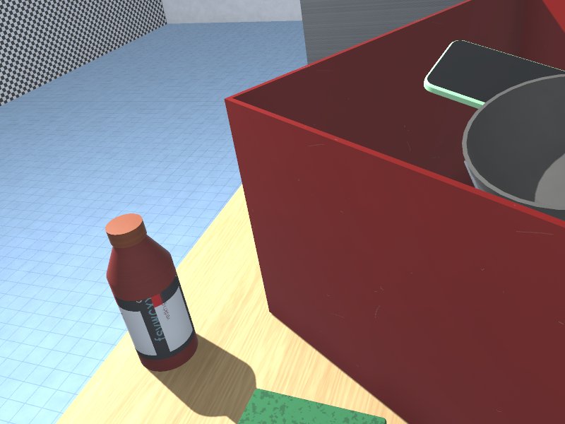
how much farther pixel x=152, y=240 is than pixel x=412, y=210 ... 155 mm.
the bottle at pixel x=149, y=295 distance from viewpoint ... 448 mm.
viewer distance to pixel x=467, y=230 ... 275 mm.
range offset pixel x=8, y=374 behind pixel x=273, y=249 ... 1052 mm.
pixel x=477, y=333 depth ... 304 mm.
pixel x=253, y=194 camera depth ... 449 mm.
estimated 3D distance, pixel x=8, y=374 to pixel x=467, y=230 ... 1567 mm.
